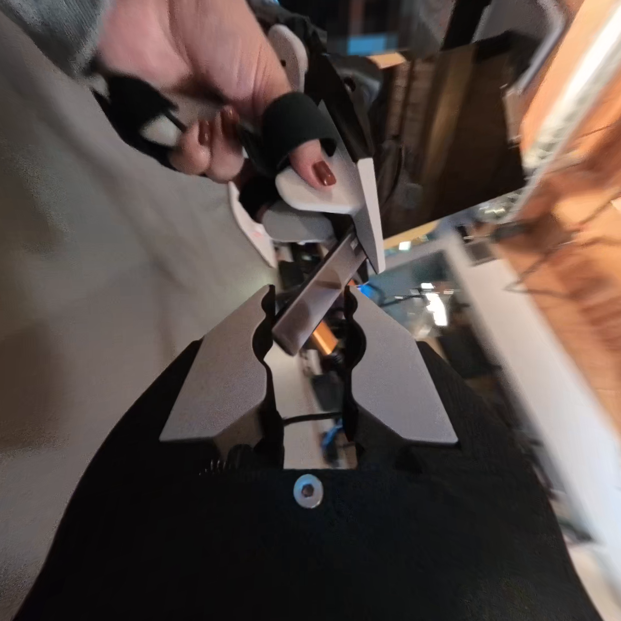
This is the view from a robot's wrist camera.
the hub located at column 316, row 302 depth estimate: 13.3cm
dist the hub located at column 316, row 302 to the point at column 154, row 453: 9.0cm
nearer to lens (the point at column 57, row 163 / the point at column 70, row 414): the point at column 70, row 414
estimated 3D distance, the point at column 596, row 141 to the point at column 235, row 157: 383.7cm
